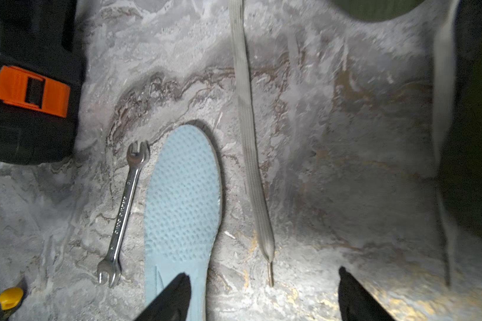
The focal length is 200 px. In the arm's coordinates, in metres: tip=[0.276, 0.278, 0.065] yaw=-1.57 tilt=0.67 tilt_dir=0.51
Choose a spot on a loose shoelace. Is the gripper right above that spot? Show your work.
Loose shoelace: at (251, 153)
Where the gripper would land: (293, 253)
Offset right in the image ≈ -0.034 m
Offset up in the image ≈ 0.073 m
Image right, in the arm's axes = (cos(yaw), sin(yaw)) = (cos(-1.57), sin(-1.57)) = (0.001, -1.000)
Image up, in the arm's axes = (-sin(yaw), cos(yaw)) = (1.000, 0.001)
Move = offset right × image right + offset up × image up = -0.034 × (0.001, -1.000) + 0.073 × (1.000, 0.001) = (0.073, 0.034) m
Goal = tip + move = (0.276, 0.278) + (0.073, 0.034) = (0.349, 0.312) m
Distance to move = √(0.073² + 0.034²) = 0.081 m
Lined up (within 0.02 m)? 0.081 ≥ 0.02, so no
